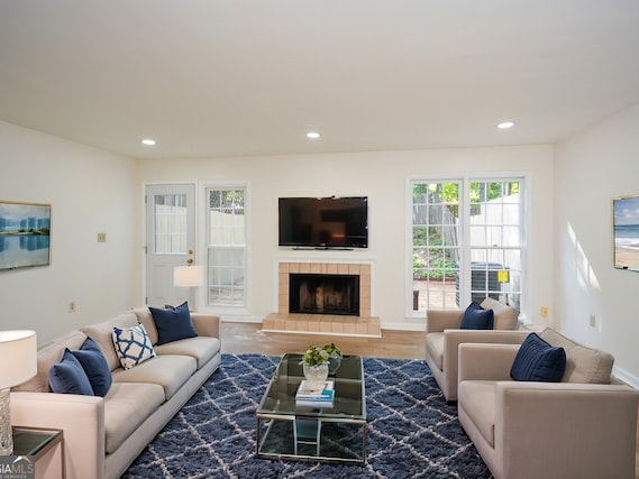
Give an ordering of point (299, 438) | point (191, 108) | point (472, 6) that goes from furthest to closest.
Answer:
point (191, 108) → point (299, 438) → point (472, 6)

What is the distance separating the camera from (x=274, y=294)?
5.54 metres

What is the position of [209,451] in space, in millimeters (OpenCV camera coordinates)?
(-711, 1373, 2356)

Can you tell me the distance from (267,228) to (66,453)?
157 inches

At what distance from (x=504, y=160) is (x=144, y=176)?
5.47m

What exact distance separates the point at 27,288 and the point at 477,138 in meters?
5.62

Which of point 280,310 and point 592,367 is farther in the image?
point 280,310

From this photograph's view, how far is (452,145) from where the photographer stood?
484 cm

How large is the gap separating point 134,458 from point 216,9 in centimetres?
261

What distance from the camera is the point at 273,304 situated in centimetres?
555

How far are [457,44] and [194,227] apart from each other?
4676 millimetres

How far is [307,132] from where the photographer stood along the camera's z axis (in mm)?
4232

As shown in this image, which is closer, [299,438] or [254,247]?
[299,438]

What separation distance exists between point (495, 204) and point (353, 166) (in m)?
2.09

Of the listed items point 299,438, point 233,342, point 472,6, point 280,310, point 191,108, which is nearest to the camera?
point 472,6

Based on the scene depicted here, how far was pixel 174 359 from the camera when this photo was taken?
2.93m

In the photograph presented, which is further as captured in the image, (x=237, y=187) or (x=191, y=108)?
(x=237, y=187)

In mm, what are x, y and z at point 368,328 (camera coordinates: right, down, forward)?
(678, 1216, 4965)

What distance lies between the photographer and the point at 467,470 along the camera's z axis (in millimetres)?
2160

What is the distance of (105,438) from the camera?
1.93m

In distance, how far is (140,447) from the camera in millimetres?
2268

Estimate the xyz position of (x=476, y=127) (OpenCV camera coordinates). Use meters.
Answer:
(1.74, -1.24, 3.99)

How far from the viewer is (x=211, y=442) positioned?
96.6 inches
